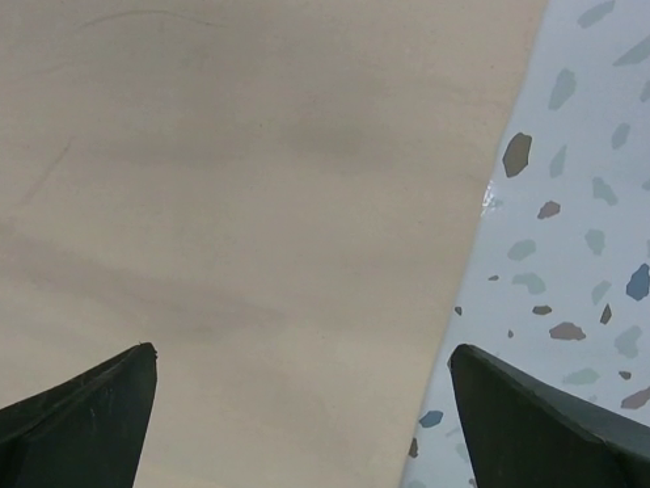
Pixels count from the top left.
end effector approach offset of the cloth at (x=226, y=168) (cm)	12.0
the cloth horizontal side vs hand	left
